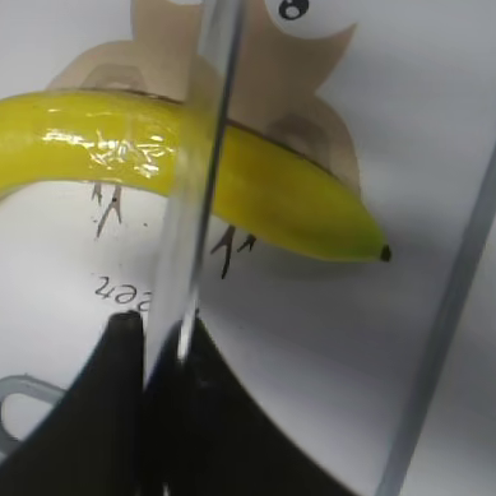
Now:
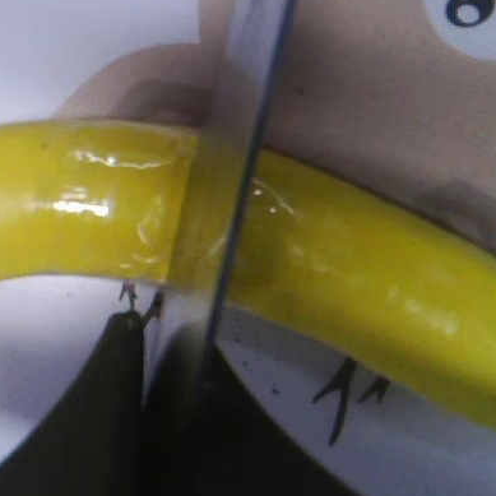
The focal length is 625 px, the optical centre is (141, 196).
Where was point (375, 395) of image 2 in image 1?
[247, 247]
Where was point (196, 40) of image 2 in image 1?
[131, 38]
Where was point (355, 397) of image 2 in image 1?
[235, 248]
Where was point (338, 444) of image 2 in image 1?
[227, 276]
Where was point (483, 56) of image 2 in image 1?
[303, 37]
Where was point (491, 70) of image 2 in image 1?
[308, 45]
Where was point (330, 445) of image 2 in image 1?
[223, 277]
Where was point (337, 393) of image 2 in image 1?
[224, 247]
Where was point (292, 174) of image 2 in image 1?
[176, 110]
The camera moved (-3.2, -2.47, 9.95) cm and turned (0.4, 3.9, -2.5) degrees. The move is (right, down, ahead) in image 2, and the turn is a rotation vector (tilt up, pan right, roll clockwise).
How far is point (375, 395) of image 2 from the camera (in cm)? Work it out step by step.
Match in image 1: (247, 247)
Lens distortion: small
Corrected for the turn = (247, 247) rotated by (-0.4, -3.9, 2.5) degrees = (201, 255)
Shift in x = 201 − 375 = -174 px
Pixels from centre = 201 − 141 = 60 px
Depth = (focal length × move right − pixels from centre × move ahead) / shift = (625 × (-3.2) − 60 × 9.95) / (-174) = (-2000 − 597) / (-174) = -2597 / (-174) = 14.9 cm
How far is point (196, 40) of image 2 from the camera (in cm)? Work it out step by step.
Match in image 1: (131, 38)
Lens distortion: small
Corrected for the turn = (131, 38) rotated by (-0.4, -3.9, 2.5) degrees = (95, 41)
Shift in x = 95 − 196 = -101 px
Pixels from centre = 95 − 141 = -46 px
Depth = (focal length × move right − pixels from centre × move ahead) / shift = (625 × (-3.2) − (-46) × 9.95) / (-101) = (-2000 − (-457.7)) / (-101) = -1542.3 / (-101) = 15.3 cm
